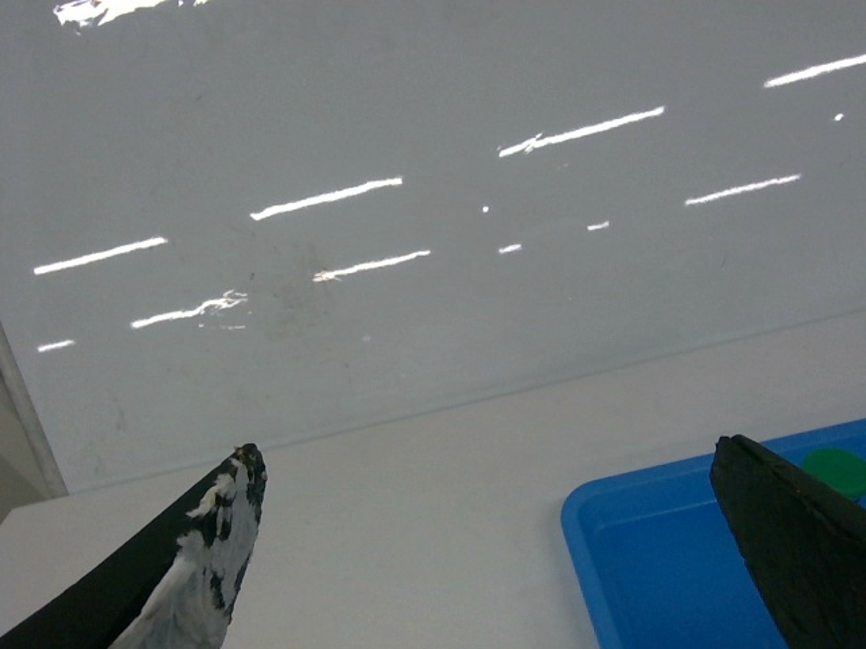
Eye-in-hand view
Query: Shift the hand to face the shallow blue tray: how much over and up or down?
Result: 151 mm right, then 278 mm down.
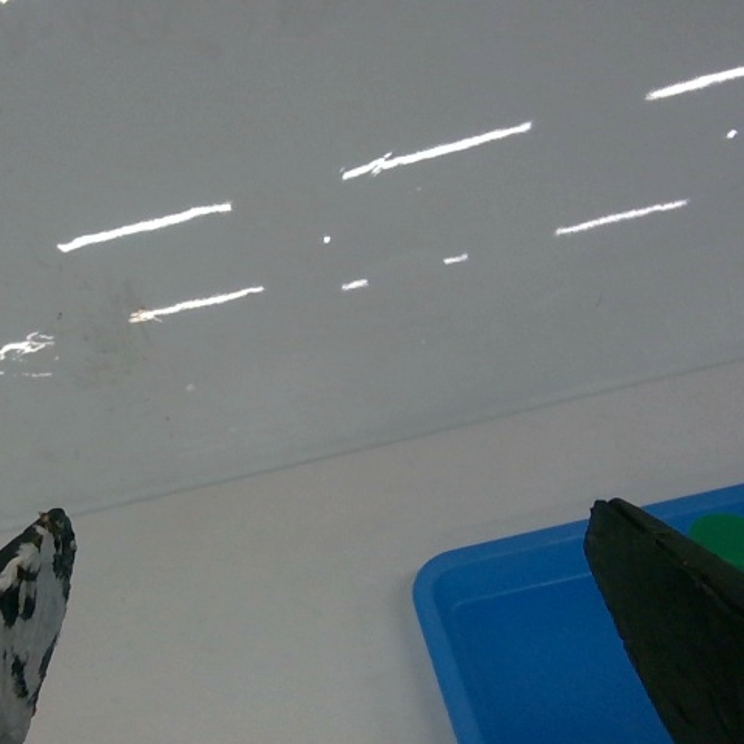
Query: Shift the hand to face the shallow blue tray: how much over and up or down?
Result: 149 mm right, then 277 mm down.
